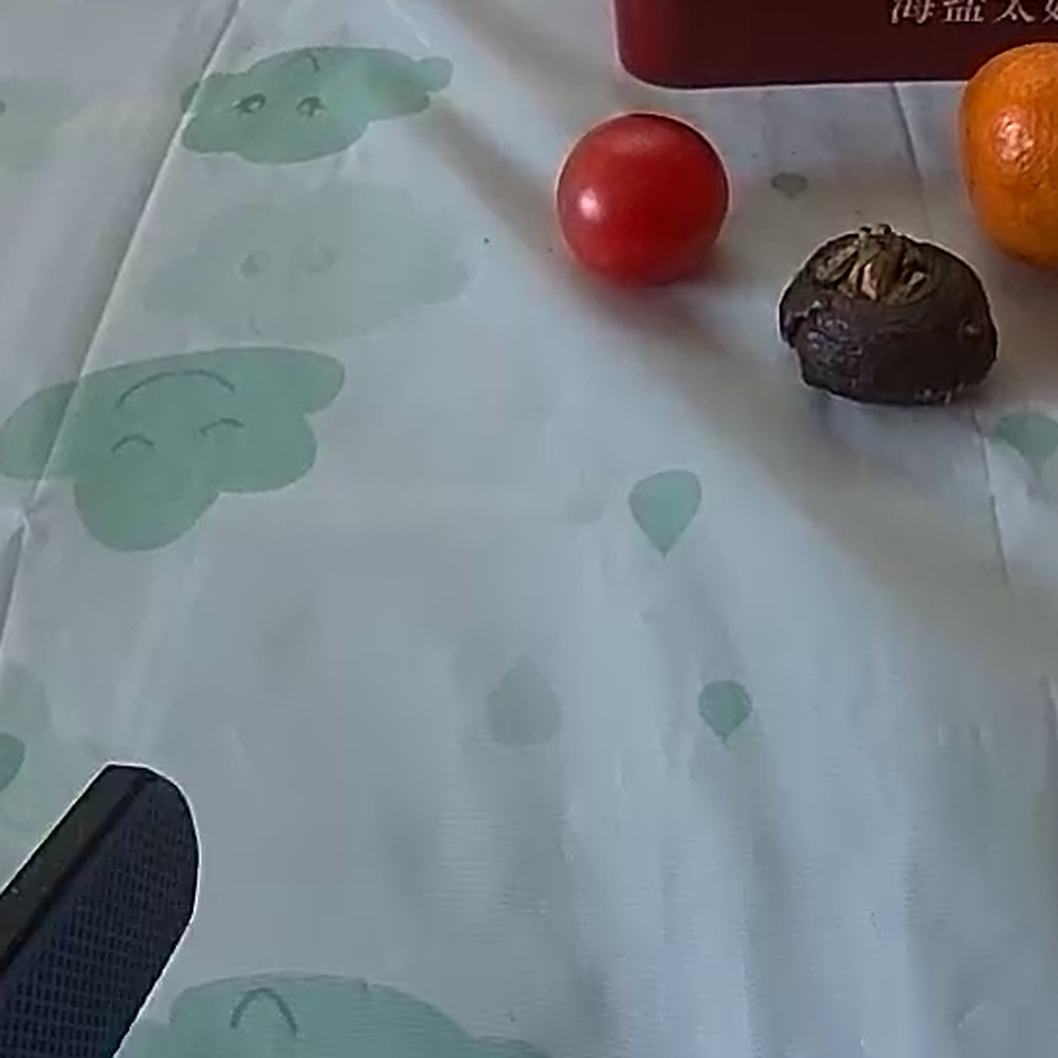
Does the dark brown wrinkled fruit seen at (886,320) span less than 2 cm in width? Reply YES or NO. NO
For the dark brown wrinkled fruit seen at (886,320) to end up horizontally centred in the image, which way sideways does it need to move? left
